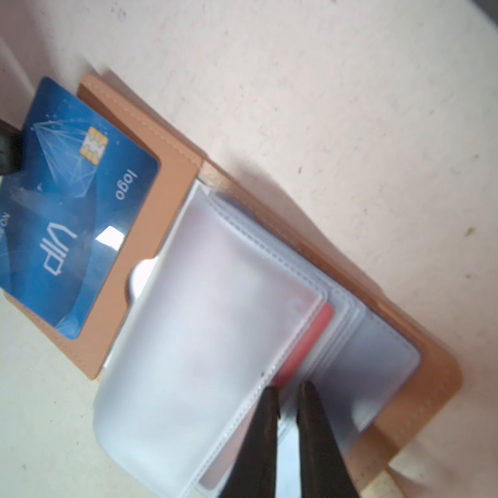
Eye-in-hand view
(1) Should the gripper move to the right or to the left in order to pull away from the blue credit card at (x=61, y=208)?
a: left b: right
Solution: b: right
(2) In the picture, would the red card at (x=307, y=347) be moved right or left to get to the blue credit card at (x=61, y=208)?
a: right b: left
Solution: b: left
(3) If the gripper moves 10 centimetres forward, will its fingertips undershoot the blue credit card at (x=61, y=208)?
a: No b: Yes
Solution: a: No
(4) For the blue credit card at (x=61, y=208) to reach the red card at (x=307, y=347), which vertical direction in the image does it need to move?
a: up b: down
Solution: b: down
